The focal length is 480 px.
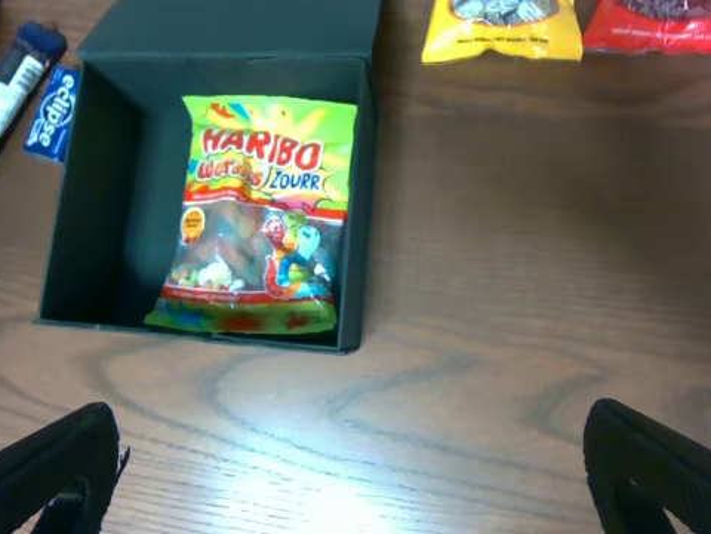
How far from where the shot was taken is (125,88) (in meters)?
0.353

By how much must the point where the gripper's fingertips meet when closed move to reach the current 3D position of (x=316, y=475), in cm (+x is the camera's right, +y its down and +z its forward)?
(-2.5, 11.3, 24.5)

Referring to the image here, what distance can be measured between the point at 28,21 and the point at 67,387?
308mm

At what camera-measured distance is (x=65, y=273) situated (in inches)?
12.44

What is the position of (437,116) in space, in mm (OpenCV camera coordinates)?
(63, -115, 366)

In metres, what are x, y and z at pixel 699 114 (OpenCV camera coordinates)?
(0.245, -0.108, 0.344)

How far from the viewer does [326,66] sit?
0.303m

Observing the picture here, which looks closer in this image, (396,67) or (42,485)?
(42,485)

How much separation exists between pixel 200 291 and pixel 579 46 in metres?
0.318

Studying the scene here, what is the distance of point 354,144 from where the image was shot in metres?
0.292

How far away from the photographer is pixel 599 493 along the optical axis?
9.2 cm

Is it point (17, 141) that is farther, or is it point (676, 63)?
point (17, 141)

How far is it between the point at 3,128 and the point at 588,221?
0.472 metres

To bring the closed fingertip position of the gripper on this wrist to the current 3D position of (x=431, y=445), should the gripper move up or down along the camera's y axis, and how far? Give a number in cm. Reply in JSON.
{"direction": "down", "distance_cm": 8.9}

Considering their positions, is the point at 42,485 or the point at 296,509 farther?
the point at 296,509

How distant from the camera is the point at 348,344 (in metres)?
0.306

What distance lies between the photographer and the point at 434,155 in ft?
1.190

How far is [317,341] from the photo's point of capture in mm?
326

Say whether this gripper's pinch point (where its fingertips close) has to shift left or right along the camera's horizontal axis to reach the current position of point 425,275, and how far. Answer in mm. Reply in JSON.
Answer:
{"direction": "right", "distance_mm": 54}

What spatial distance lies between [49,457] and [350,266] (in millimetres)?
215

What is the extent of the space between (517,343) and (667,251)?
12.0 cm

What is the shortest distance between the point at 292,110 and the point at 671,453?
1.053 feet

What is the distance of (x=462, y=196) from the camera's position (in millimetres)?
356

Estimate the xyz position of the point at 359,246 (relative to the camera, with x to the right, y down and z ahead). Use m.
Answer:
(0.002, -0.013, 0.321)

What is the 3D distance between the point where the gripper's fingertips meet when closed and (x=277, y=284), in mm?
249

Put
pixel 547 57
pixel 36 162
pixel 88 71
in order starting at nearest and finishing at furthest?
pixel 88 71 → pixel 547 57 → pixel 36 162

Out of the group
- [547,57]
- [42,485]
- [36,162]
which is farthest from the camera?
[36,162]
